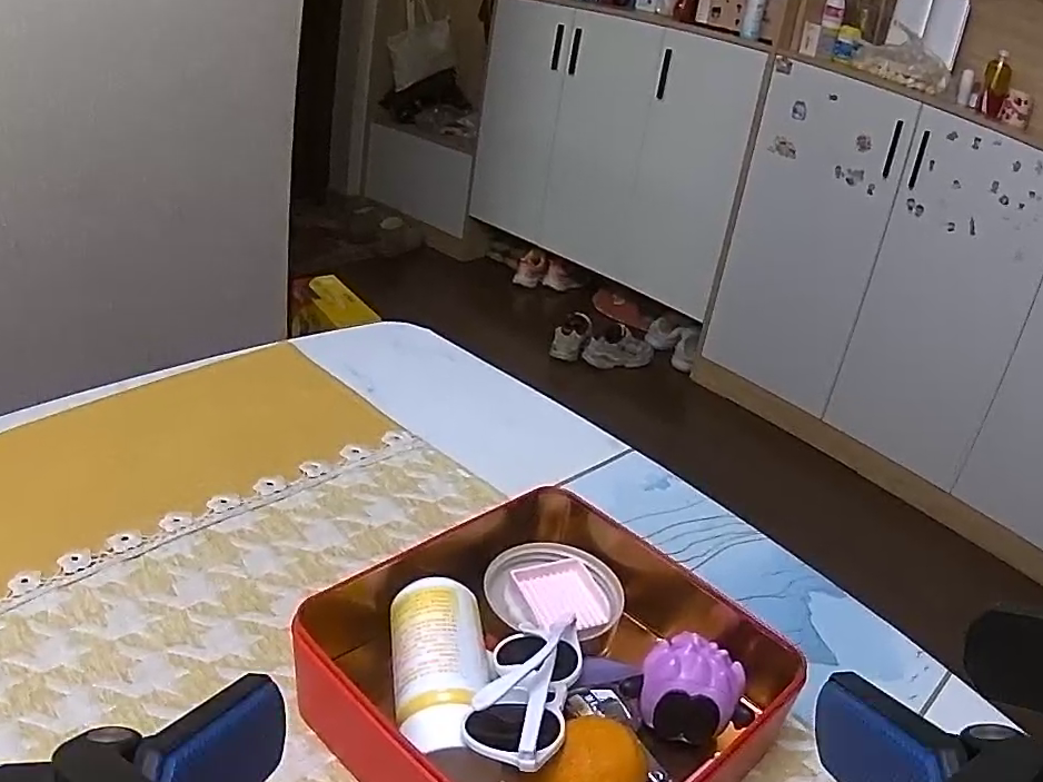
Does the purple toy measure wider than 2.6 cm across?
Yes
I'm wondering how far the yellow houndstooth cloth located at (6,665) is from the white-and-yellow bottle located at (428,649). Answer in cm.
23.2 cm
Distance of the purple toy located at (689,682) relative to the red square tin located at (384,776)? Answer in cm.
14.7 cm
